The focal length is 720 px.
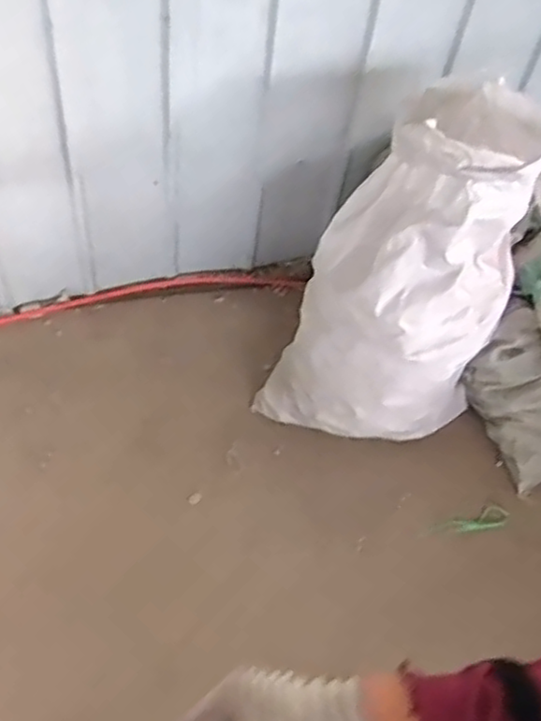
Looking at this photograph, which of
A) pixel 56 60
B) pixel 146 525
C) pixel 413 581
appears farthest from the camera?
pixel 413 581

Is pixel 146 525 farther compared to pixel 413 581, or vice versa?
pixel 413 581

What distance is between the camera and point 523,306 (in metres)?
1.610

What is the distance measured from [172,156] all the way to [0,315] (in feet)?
2.062

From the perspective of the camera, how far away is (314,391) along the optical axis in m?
1.716

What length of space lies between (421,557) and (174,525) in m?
0.665

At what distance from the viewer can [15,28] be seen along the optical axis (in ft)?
4.628

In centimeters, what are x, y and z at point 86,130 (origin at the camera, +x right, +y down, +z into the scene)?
(-41.9, -52.2, 164.3)

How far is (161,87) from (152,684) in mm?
1297

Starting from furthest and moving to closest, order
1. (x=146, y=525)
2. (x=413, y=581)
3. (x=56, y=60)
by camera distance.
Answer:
(x=413, y=581) → (x=146, y=525) → (x=56, y=60)

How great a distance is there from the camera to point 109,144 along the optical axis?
170.6 centimetres

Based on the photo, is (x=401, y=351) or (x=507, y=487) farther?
(x=507, y=487)

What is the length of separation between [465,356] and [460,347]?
68mm

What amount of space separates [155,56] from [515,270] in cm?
93.7

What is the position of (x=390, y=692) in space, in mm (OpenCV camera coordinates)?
(76, 209, 446)

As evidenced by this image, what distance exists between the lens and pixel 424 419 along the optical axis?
177.6cm

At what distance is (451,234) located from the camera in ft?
4.590

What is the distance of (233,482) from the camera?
1.815m

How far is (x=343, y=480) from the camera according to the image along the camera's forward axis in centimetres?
183.1

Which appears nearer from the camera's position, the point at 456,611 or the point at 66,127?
the point at 66,127

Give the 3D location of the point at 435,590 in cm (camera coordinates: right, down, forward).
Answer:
(44.8, 62.7, 195.2)

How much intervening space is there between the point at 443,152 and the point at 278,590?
3.847ft

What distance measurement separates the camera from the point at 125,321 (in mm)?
1973
